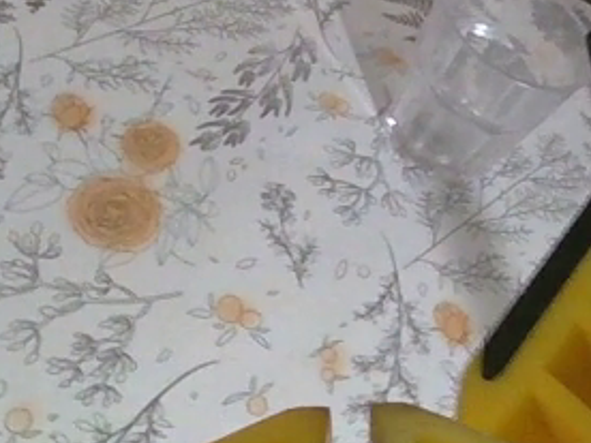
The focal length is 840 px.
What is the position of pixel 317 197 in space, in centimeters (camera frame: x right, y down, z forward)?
(1.1, -1.2, 40.8)

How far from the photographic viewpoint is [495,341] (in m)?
0.117

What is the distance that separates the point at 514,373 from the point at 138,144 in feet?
0.989

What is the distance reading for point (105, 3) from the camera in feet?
1.410

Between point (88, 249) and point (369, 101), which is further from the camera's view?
point (369, 101)

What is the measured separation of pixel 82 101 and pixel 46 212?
64mm

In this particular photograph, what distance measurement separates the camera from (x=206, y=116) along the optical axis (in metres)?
0.412

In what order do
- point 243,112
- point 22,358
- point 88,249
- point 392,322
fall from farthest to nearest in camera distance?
point 243,112 > point 392,322 > point 88,249 > point 22,358

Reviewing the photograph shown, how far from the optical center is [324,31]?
474 millimetres

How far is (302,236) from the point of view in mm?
393

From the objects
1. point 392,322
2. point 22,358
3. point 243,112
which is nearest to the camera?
point 22,358

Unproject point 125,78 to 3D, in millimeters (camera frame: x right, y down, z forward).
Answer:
(-83, -71, 408)

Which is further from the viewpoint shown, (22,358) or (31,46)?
(31,46)

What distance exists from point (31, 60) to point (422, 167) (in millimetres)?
204

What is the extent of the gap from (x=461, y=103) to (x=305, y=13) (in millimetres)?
129

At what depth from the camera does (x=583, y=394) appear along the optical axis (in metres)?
0.111

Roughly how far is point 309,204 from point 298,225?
0.048 ft

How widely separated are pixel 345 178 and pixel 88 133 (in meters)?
0.126

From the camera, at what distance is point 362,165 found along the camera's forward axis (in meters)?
0.429

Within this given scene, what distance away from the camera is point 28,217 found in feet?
1.159

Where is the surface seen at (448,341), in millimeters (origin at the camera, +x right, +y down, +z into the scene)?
(71, 55, 389)

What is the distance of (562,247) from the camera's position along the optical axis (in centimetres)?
11.7

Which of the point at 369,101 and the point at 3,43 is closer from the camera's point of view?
the point at 3,43
